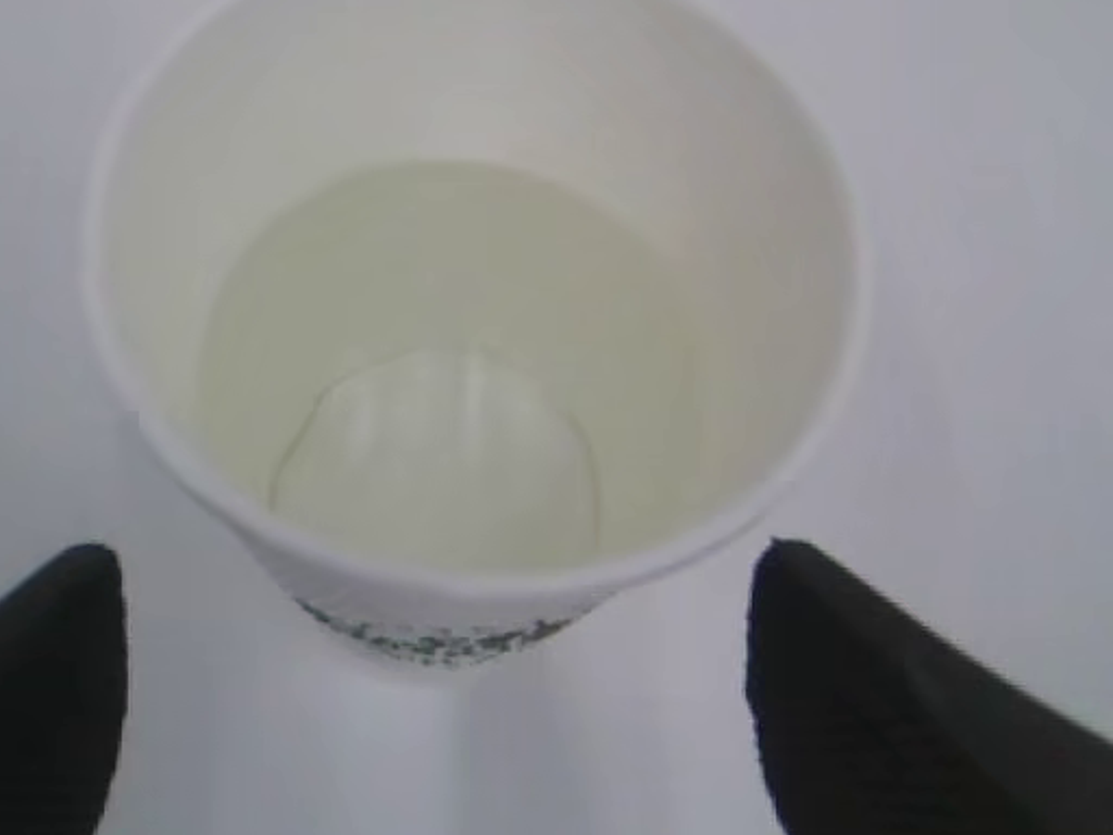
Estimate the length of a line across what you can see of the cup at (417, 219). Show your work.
Physical size ≈ 8.4 cm
Endpoints: (209, 11), (733, 535)
Size in the image = √((733 − 209)² + (535 − 11)²) = 741 px
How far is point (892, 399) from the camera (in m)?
0.233
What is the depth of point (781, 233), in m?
0.130
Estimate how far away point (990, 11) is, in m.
0.295
